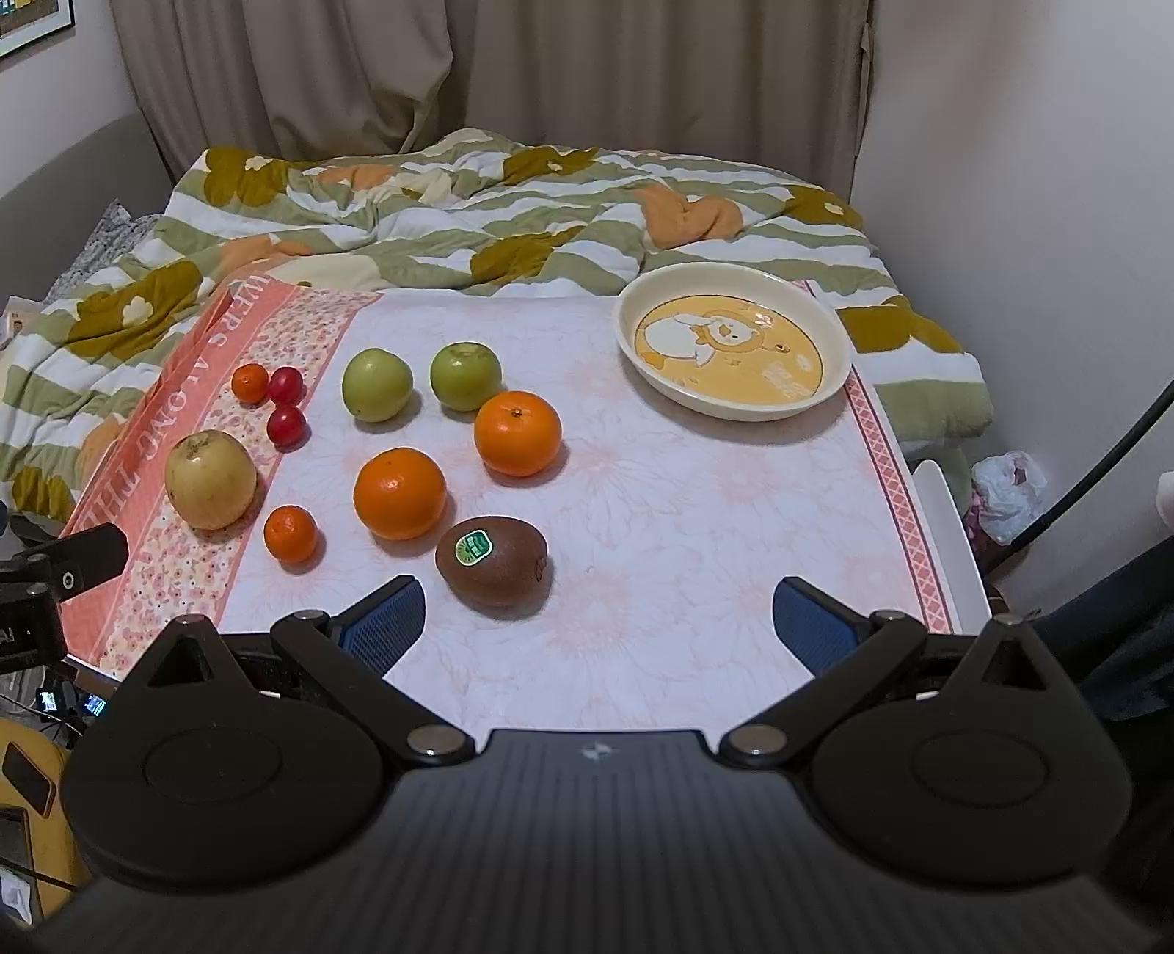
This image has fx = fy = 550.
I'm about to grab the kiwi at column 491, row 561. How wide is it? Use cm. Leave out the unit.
6.1

